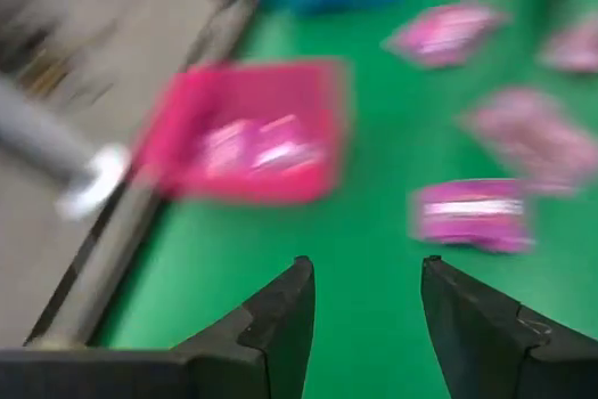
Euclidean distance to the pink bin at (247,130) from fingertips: 33.7 cm
